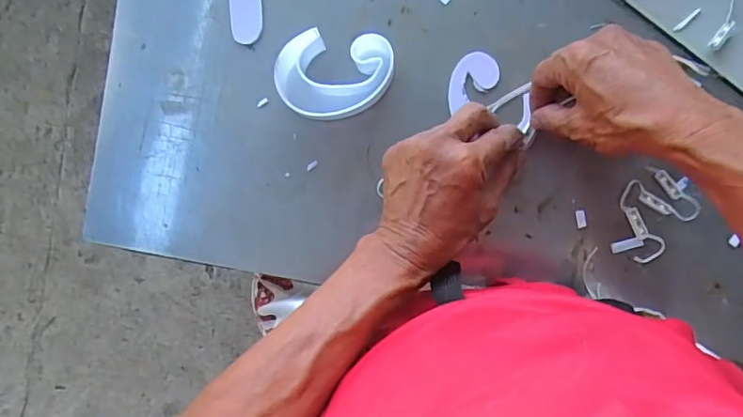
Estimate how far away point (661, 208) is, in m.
0.438
